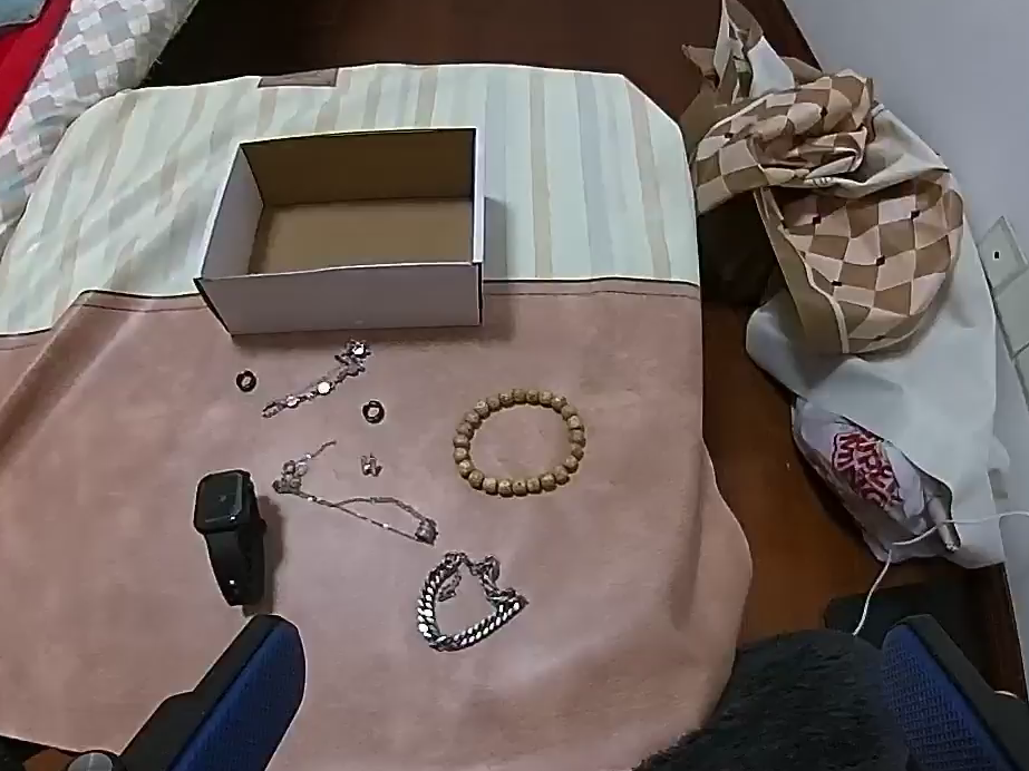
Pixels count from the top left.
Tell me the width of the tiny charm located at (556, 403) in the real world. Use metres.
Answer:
0.081m
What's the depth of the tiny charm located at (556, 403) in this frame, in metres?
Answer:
0.431m
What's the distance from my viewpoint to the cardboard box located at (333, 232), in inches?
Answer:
18.3in
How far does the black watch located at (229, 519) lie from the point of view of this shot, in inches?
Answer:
13.1in
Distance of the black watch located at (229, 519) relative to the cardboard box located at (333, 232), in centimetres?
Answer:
23.4cm
